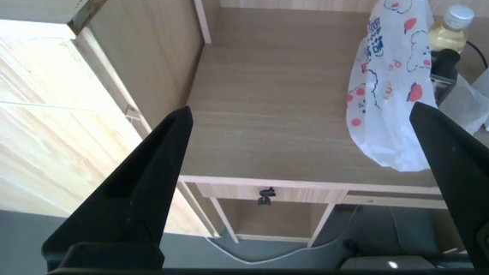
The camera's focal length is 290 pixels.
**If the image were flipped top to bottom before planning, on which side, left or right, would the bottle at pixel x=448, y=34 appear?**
right

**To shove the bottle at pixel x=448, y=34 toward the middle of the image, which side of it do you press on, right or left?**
right

